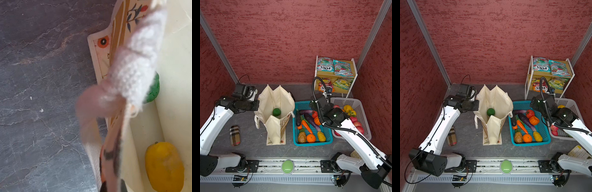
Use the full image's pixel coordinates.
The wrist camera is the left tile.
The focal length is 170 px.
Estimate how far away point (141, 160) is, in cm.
31.8
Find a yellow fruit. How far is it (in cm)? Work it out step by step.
Pixel: (164, 168)
Opposite edges: (147, 175), (183, 163)
Size in the image = √((183 − 147)² + (175 − 163)²) = 38 px
Real size ≈ 6.3 cm
Depth = focal length × real size / size in the image = 170 × 6.3 / 38 = 28.2 cm
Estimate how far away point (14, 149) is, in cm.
30.4
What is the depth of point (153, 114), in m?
0.333
